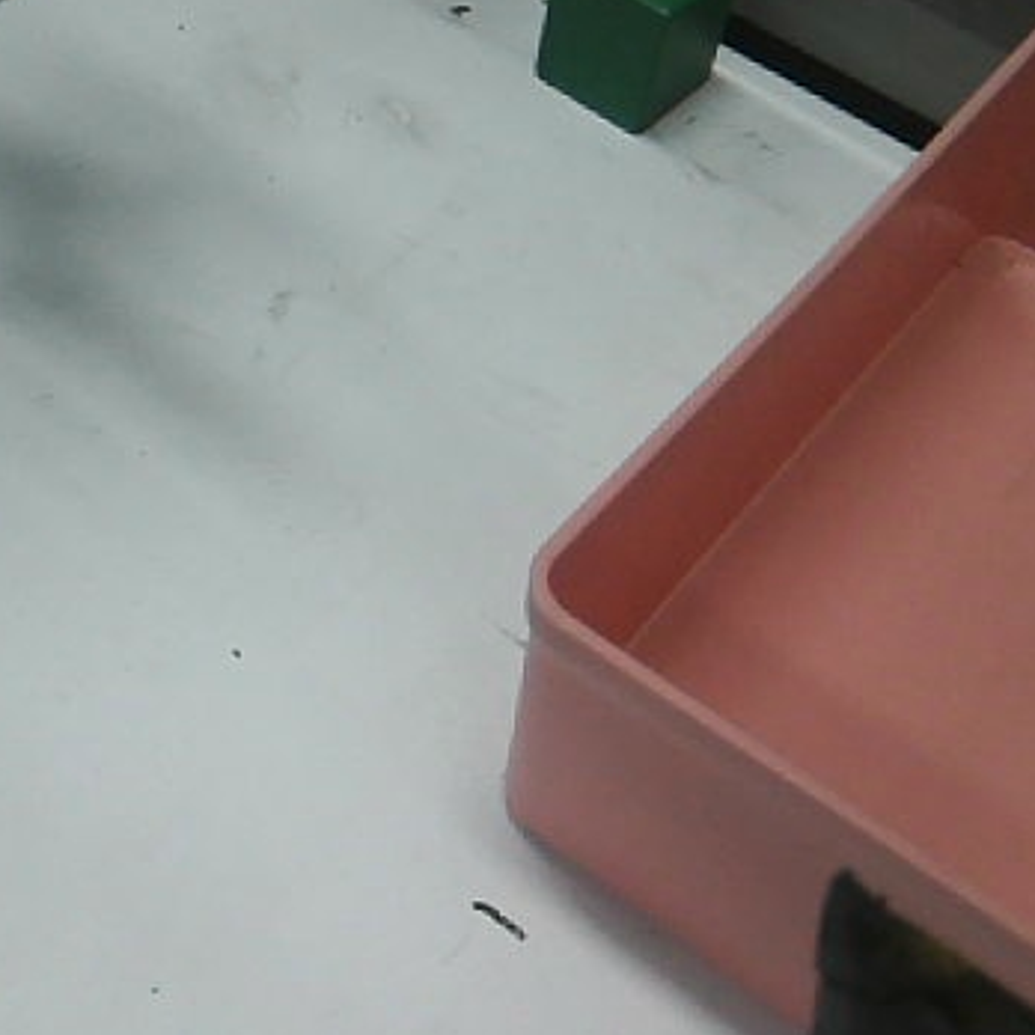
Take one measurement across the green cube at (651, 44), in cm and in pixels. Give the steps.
Actual size ≈ 6.3 cm
Endpoints: (542, 44), (718, 44)
Size in the image = 718 − 542 = 176 px
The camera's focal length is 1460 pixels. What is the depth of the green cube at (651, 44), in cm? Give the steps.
Distance = focal length × actual size / size in the image = 1460 × 6.3 / 176 = 52.3 cm
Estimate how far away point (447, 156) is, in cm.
52.5
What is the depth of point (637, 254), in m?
0.50
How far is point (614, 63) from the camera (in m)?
0.52
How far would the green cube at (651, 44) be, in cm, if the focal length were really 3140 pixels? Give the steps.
Distance = focal length × actual size / size in the image = 3140 × 6.3 / 176 = 112.4 cm
